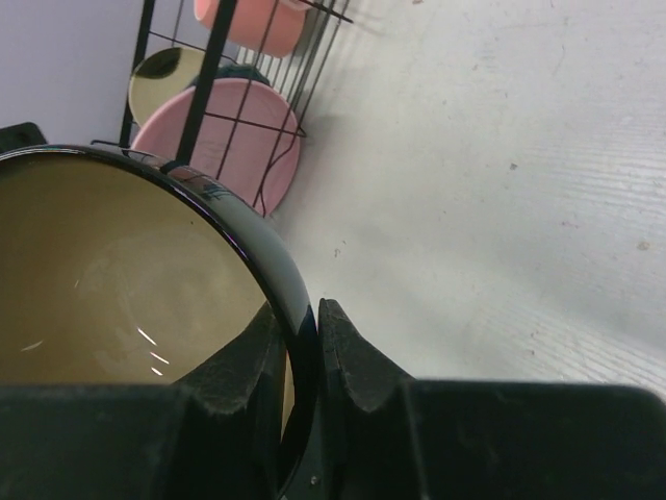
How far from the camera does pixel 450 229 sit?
34.9cm

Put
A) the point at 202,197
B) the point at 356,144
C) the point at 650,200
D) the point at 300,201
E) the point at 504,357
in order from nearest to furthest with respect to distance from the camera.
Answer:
the point at 202,197 < the point at 650,200 < the point at 504,357 < the point at 356,144 < the point at 300,201

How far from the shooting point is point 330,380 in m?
0.08

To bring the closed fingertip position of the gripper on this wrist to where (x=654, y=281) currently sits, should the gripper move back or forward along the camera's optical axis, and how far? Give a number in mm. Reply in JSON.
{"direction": "forward", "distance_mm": 91}

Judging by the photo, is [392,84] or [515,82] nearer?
[515,82]

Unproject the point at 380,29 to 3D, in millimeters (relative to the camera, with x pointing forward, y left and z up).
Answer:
(428, -44, 208)

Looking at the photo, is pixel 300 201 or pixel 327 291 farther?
pixel 300 201

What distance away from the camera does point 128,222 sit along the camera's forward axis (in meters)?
0.14

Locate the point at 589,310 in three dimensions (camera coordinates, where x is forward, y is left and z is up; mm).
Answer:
(265, -147, -35)

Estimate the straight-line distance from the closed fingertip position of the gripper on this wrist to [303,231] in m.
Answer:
0.37

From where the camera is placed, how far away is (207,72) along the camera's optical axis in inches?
14.65

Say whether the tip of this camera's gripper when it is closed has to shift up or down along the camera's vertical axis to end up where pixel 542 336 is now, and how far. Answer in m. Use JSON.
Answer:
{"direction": "down", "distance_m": 0.036}

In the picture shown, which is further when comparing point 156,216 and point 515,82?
point 515,82

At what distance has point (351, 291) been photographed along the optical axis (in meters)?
0.44

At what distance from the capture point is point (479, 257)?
327 millimetres

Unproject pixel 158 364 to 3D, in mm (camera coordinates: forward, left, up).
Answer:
(174, 69, -45)

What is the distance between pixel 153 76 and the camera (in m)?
0.63

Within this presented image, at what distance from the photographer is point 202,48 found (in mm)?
667

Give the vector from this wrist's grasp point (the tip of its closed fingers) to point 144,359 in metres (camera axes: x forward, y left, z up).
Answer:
(0.024, 0.064, -0.025)

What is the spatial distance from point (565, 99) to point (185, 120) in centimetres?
29.6

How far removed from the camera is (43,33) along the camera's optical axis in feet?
1.94

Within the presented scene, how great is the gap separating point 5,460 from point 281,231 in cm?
52.9

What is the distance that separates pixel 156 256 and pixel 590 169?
246mm

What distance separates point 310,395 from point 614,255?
218 millimetres

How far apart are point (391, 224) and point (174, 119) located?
0.21m

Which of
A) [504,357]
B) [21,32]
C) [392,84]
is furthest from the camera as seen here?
[21,32]

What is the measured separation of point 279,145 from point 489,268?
0.26m
